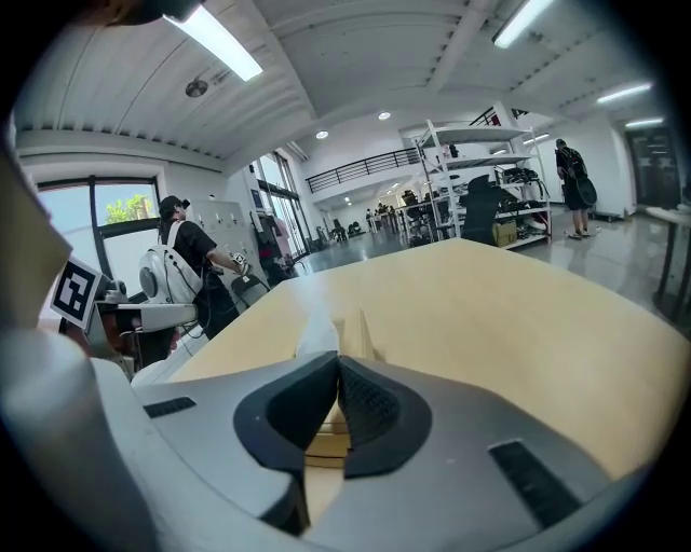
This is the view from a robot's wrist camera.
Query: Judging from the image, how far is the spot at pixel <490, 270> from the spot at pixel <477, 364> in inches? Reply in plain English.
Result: The Euclidean distance from the spot at pixel <490, 270> to the spot at pixel <477, 364> measures 12.7 in.
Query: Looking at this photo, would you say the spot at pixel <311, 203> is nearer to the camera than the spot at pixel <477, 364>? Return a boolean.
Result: false
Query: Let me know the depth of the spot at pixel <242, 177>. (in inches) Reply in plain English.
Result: The z-distance from the camera to the spot at pixel <242, 177> is 111.9 in.
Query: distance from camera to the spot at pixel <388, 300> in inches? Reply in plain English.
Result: The spot at pixel <388, 300> has a depth from the camera of 16.1 in.
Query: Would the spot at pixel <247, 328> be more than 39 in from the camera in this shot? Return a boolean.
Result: false
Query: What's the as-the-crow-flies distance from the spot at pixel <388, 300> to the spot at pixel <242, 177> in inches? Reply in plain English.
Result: Measured point to point, the spot at pixel <388, 300> and the spot at pixel <242, 177> are 154.9 in apart.
